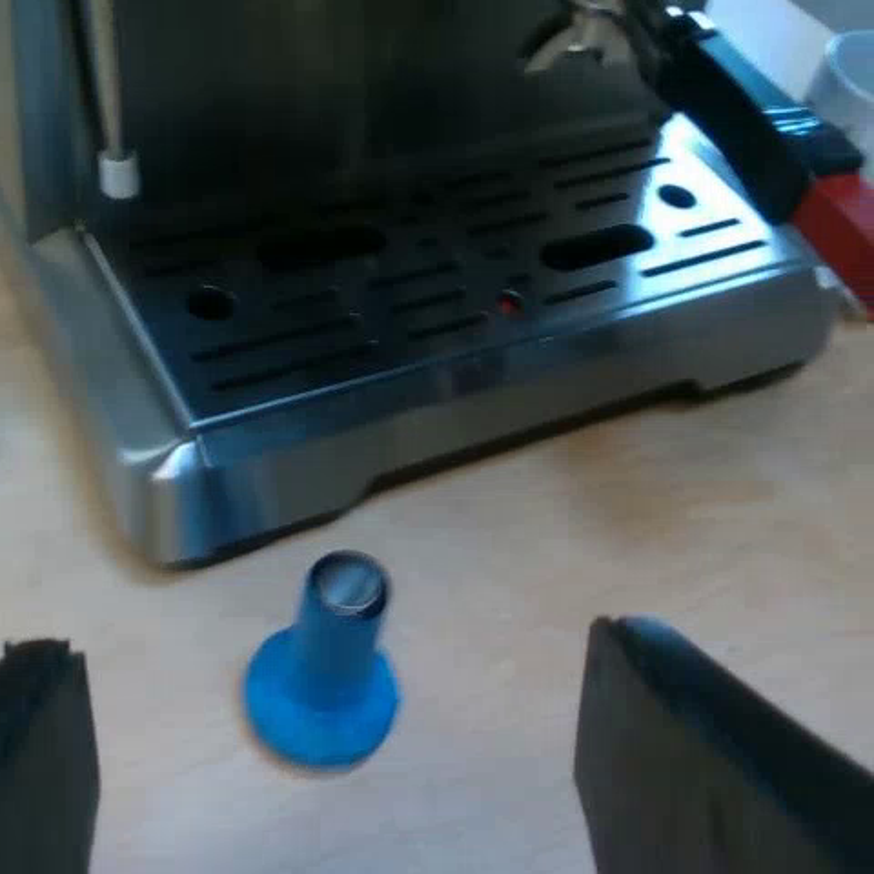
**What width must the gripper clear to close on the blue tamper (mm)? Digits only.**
45

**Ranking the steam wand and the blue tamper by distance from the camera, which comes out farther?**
steam wand

